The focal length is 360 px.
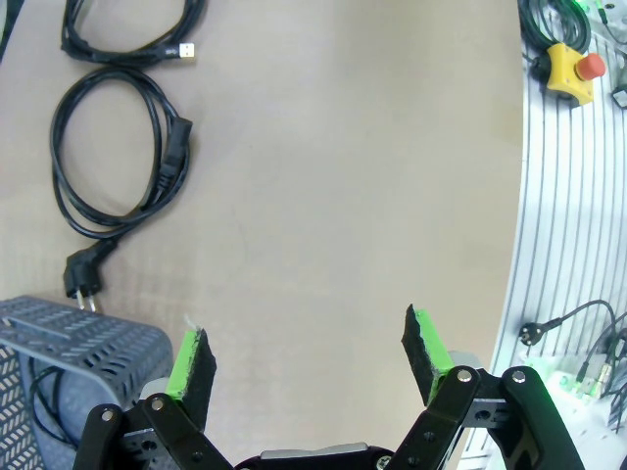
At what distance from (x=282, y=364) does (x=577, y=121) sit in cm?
56.8

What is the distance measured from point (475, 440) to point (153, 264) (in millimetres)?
541

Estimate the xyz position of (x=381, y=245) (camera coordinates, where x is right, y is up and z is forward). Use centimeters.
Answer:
(5.7, -0.4, 30.0)

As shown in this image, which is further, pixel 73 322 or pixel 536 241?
pixel 536 241

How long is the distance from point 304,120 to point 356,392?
0.248 meters

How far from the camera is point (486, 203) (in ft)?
0.991

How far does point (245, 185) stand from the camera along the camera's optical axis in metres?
0.293

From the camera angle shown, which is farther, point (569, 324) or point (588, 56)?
point (569, 324)

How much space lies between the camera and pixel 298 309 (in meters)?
0.302

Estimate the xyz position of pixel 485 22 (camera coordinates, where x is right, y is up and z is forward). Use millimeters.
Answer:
(177, 226, 289)

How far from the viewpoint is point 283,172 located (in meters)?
0.293

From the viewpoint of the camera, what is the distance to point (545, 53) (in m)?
0.420

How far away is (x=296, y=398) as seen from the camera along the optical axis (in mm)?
308

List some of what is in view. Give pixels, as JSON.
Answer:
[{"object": "plug cable", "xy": [179, 161]}, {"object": "coiled black cord", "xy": [35, 405]}]

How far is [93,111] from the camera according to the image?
0.281 m

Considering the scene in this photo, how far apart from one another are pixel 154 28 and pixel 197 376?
32.4 cm

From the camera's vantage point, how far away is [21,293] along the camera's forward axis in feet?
0.950

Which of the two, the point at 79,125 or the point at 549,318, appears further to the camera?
the point at 549,318
